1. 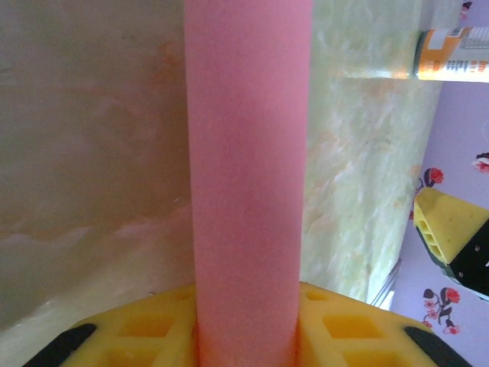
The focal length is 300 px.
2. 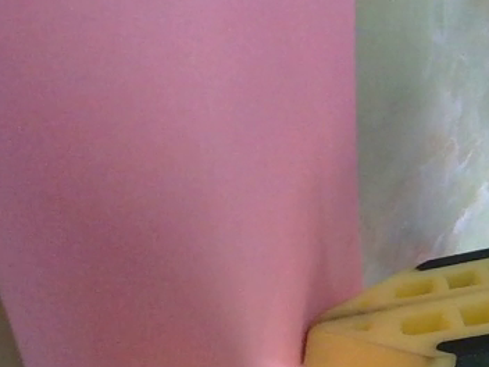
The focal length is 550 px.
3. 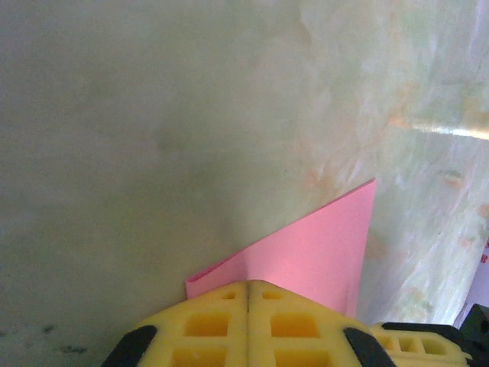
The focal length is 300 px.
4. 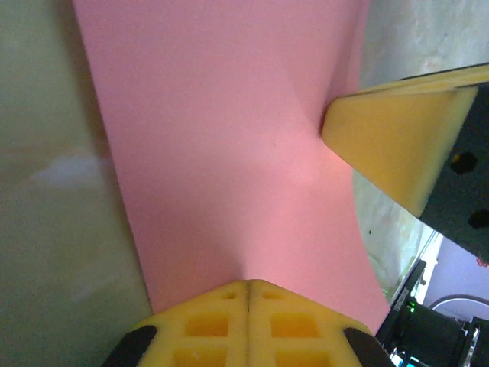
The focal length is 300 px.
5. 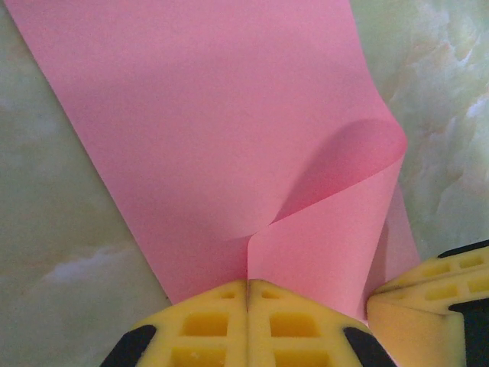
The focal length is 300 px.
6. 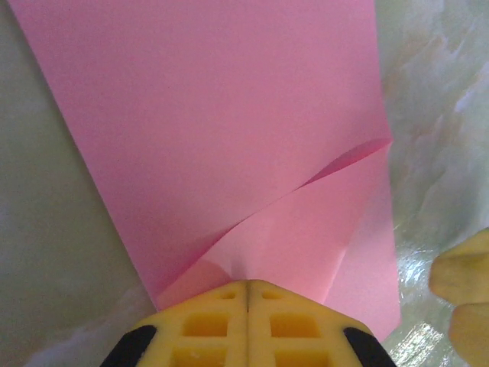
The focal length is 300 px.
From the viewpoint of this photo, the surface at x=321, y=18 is 9 cm away.
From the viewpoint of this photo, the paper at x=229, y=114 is 8 cm away.
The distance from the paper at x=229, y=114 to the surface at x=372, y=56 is 6 cm.
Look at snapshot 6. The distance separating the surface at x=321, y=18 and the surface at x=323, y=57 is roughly 1 cm.
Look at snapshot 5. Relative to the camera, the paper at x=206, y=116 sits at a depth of 9 cm.
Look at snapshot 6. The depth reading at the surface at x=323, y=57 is 9 cm.
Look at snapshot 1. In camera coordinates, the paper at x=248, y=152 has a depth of 5 cm.
